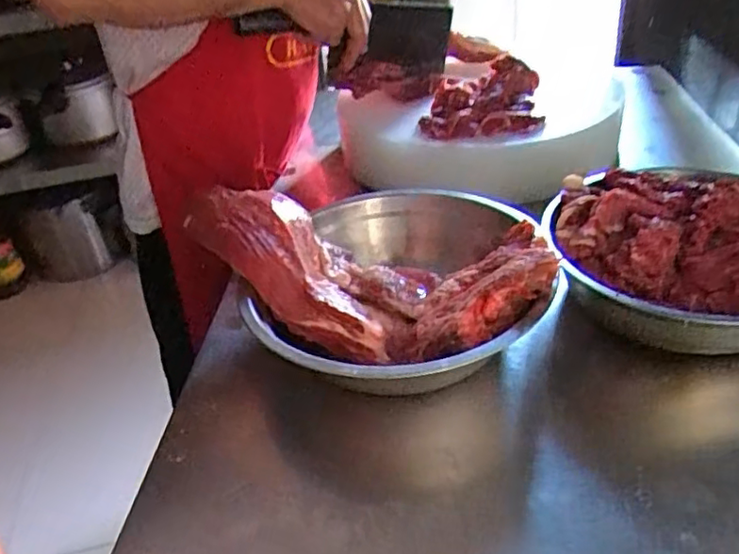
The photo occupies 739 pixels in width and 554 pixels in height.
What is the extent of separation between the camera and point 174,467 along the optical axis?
48.6cm

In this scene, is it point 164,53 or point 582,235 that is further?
point 164,53

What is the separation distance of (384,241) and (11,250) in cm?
215.9

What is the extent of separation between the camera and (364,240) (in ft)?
2.17

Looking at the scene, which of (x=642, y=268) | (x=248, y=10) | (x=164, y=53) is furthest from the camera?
(x=164, y=53)

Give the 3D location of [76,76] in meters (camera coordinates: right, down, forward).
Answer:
(-0.949, -0.649, 2.043)

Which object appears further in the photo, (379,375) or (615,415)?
(615,415)

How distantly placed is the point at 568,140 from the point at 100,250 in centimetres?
201.6

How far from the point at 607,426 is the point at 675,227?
181 mm

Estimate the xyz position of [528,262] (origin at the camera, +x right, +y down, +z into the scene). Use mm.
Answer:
(121, -11, 482)

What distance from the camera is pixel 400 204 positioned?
25.56 inches

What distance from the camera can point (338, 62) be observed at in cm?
74.4

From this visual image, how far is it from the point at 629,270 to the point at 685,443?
6.01 inches

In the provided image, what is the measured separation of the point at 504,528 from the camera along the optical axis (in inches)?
16.39

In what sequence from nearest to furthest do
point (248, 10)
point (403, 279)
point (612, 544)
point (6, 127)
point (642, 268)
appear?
1. point (612, 544)
2. point (642, 268)
3. point (403, 279)
4. point (248, 10)
5. point (6, 127)

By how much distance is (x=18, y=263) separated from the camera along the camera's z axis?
2362mm

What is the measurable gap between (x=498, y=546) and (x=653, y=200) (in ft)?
1.10

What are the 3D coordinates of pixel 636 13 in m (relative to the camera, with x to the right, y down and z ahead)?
(0.454, -0.448, 1.071)

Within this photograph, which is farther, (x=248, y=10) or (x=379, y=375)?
(x=248, y=10)

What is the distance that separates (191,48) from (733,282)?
0.60m

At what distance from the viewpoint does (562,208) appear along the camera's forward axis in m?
0.58

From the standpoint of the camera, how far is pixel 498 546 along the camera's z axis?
1.327ft

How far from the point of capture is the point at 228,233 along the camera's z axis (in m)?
0.56
